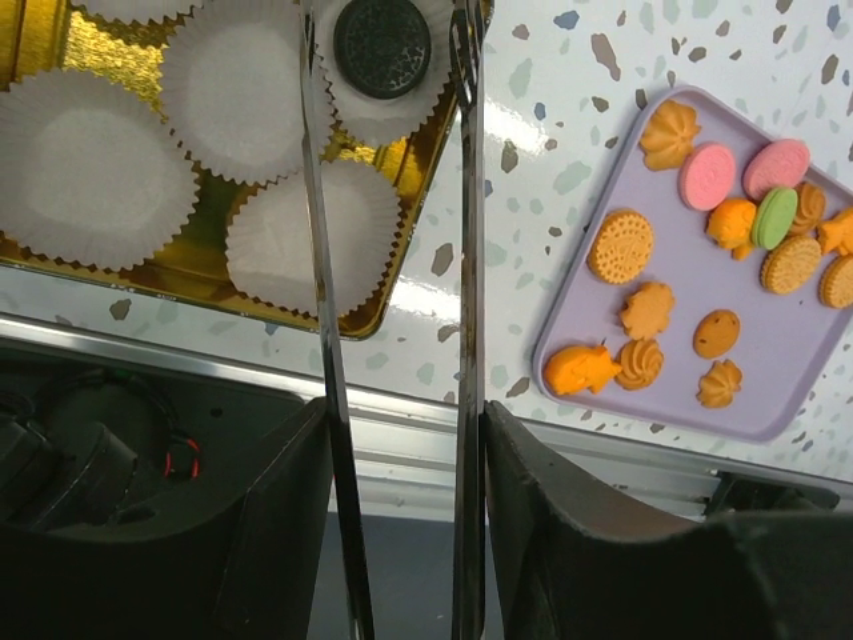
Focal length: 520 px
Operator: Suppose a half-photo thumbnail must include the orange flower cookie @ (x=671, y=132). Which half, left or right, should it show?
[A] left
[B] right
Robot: [B]
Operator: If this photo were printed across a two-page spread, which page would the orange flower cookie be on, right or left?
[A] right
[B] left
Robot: [A]
